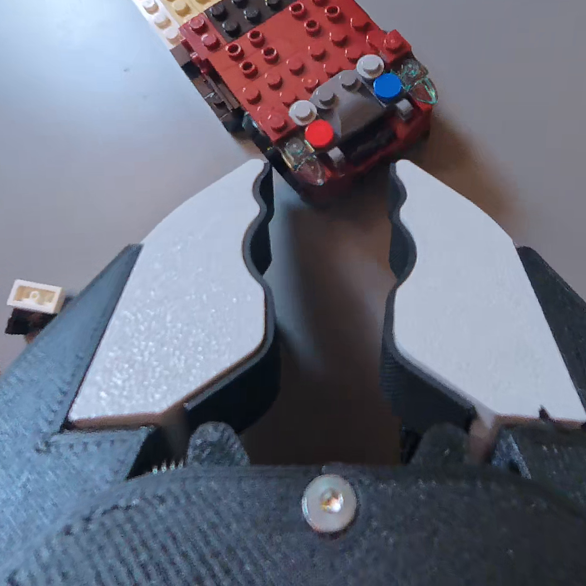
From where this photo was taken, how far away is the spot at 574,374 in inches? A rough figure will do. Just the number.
3
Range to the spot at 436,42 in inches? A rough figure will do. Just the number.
6
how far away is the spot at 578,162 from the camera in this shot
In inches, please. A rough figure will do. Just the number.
5
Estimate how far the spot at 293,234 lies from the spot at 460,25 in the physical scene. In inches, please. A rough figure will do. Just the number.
4
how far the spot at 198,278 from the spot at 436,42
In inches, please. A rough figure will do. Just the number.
5
